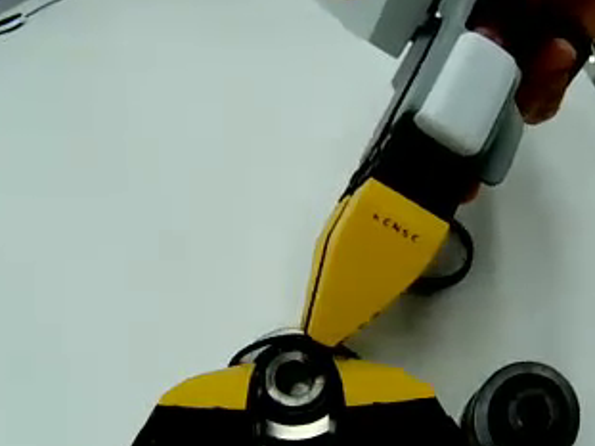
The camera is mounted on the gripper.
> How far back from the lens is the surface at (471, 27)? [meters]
About 0.110 m.
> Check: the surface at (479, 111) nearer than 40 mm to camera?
No.
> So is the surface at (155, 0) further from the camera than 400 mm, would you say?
Yes.
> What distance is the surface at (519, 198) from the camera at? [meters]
About 0.199 m.
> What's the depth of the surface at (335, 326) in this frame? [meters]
About 0.114 m.
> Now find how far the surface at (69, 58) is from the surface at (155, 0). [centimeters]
About 20.6 cm.
